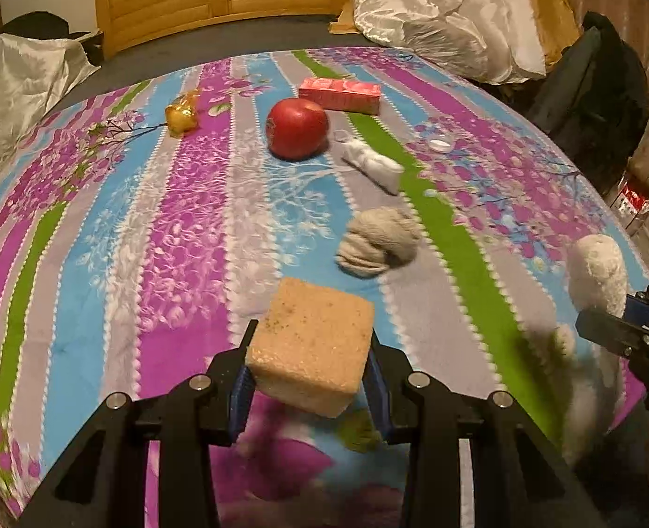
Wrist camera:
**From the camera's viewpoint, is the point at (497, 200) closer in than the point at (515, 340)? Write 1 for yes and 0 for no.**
0

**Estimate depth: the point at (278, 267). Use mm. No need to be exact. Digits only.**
224

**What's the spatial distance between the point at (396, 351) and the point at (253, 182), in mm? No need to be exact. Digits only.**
245

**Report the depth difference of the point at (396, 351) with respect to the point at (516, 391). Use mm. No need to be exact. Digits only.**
-66

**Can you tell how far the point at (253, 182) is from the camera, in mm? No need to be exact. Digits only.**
288

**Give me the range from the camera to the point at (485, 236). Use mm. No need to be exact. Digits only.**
256

